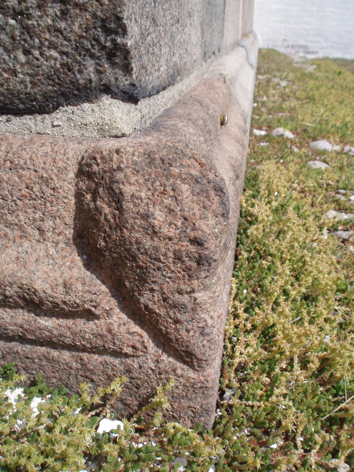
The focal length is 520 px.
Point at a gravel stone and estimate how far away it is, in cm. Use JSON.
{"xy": [324, 145], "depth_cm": 116.7}
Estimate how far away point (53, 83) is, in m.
0.614
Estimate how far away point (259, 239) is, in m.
0.802
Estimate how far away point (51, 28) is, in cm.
59.3
